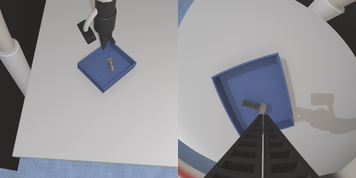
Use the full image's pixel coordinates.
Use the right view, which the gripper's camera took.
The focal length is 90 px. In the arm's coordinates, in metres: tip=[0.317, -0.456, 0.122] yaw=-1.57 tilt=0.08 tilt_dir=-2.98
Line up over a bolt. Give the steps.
Bolt: pixel (255, 106)
Spot straight below the gripper: (263, 91)
Error right in the picture ≈ -0.017 m
Error up in the picture ≈ -0.030 m
Picture right, in the arm's axes = (cos(yaw), sin(yaw)) = (cos(-1.57), sin(-1.57)) = (0.001, -1.000)
Picture up, in the arm's axes = (-sin(yaw), cos(yaw)) = (1.000, 0.001)
Move = error right × picture right + error up × picture up = -0.017 × (0.001, -1.000) + (-0.030) × (1.000, 0.001) = (-0.030, 0.017) m
New position = tip + move = (0.317, -0.456) + (-0.030, 0.017) = (0.287, -0.439) m
Distance to move = √((-0.030)² + 0.017²) = 0.034 m
Lined up to begin with (within 0.02 m)? 0.034 ≥ 0.02, so no
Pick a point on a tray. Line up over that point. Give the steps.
Tray: pixel (255, 90)
Spot straight below the gripper: (263, 91)
Error right in the picture ≈ -0.017 m
Error up in the picture ≈ 0.002 m
Picture right, in the arm's axes = (cos(yaw), sin(yaw)) = (cos(-1.57), sin(-1.57)) = (0.001, -1.000)
Picture up, in the arm's axes = (-sin(yaw), cos(yaw)) = (1.000, 0.001)
Move = error right × picture right + error up × picture up = -0.017 × (0.001, -1.000) + 0.002 × (1.000, 0.001) = (0.002, 0.017) m
New position = tip + move = (0.317, -0.456) + (0.002, 0.017) = (0.319, -0.439) m
Distance to move = √(0.002² + 0.017²) = 0.017 m
Lined up to begin with (within 0.02 m)? 0.017 < 0.02, so yes
